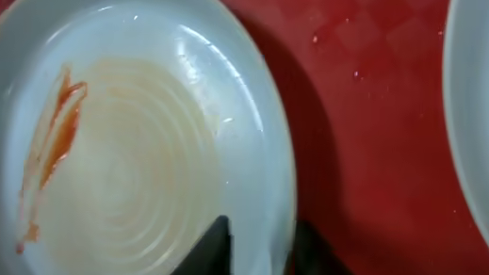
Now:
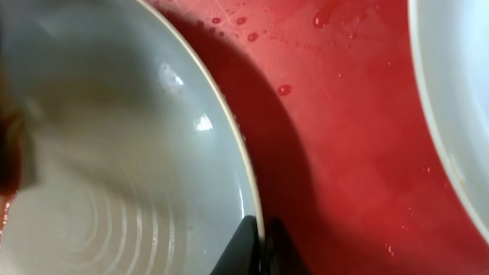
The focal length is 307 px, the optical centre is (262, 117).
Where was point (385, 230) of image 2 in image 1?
[413, 264]
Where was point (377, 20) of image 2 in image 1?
[410, 77]
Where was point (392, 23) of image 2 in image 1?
[423, 80]
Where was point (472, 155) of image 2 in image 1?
out of view
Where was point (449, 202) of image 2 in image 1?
[473, 242]
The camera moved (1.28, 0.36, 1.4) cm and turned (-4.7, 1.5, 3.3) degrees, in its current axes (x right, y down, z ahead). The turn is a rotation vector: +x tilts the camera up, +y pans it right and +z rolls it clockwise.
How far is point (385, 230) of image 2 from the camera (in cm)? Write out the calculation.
Same point in image 1: (413, 264)
Lens distortion: small
Without the rotation = (413, 264) rotated by (4.7, -1.5, -3.3) degrees = (405, 224)
Parallax in x = 405 - 385 = 20 px
Pixels from centre = 405 - 262 = 143 px
Depth = (focal length * move right - pixels from centre * move ahead) / parallax = (307 * 1.28 - 143 * 1.4) / 20 = (392.96 - 200.2) / 20 = 192.76 / 20 = 9.6 cm
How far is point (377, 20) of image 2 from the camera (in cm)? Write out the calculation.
Same point in image 1: (410, 77)
Lens distortion: small
Without the rotation = (410, 77) rotated by (4.7, -1.5, -3.3) degrees = (399, 43)
Parallax in y = 43 - 20 = 23 px
Pixels from centre = 43 - 117 = -74 px
Depth = (focal length * move down - pixels from centre * move ahead) / parallax = (307 * 0.36 - (-74) * 1.4) / 23 = (110.52 - (-103.6)) / 23 = 214.12 / 23 = 9.3 cm
